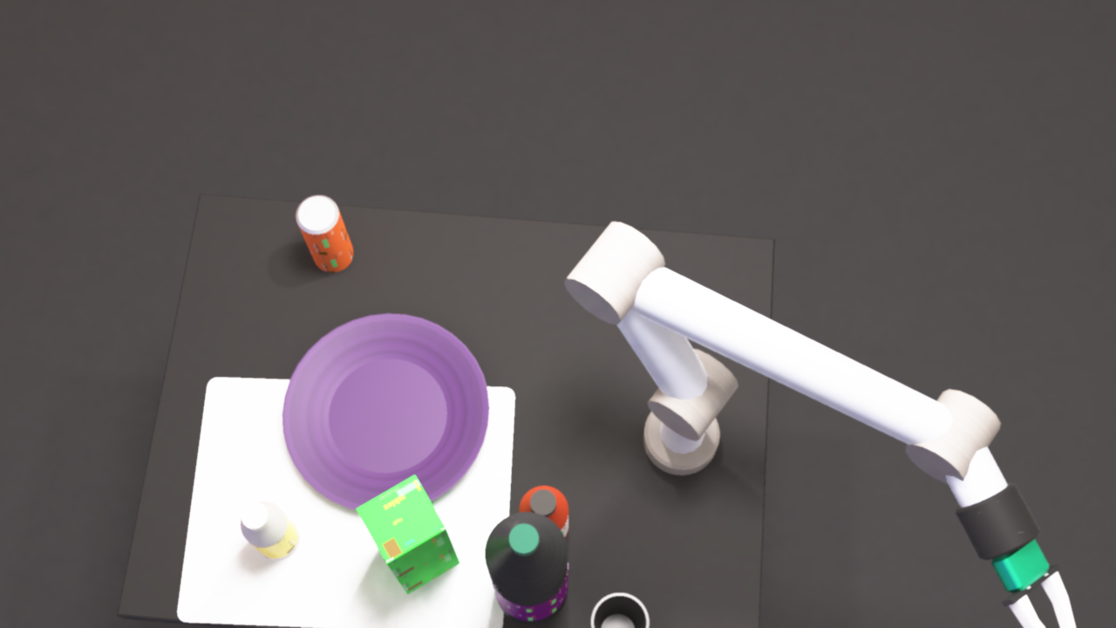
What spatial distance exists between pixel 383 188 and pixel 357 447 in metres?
1.114

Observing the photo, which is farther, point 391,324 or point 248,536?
point 391,324

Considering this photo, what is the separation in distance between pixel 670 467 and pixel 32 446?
1430mm

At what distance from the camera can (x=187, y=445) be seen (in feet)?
5.760

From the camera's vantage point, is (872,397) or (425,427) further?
(425,427)

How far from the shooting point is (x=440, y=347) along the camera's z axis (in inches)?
70.15

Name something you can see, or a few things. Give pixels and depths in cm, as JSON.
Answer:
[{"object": "plate", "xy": [385, 409], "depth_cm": 176.6}, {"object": "can", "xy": [324, 233], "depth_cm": 171.5}]

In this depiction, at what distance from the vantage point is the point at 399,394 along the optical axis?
177.2 cm

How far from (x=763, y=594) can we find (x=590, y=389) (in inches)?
34.85

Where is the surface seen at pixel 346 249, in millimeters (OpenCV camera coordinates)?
(-273, -83, 1798)

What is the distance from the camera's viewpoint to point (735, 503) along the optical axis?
1.724m

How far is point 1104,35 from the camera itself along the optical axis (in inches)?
113.64

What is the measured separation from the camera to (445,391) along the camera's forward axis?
1.772 metres

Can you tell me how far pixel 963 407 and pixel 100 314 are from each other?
178.4 centimetres

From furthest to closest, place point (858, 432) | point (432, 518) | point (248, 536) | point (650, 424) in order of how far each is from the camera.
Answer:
point (858, 432)
point (650, 424)
point (248, 536)
point (432, 518)

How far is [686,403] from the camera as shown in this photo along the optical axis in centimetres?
153.2

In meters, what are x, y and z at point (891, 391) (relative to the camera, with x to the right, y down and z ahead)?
(0.351, 0.081, 1.467)

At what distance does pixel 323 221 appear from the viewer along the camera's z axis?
171.5 cm
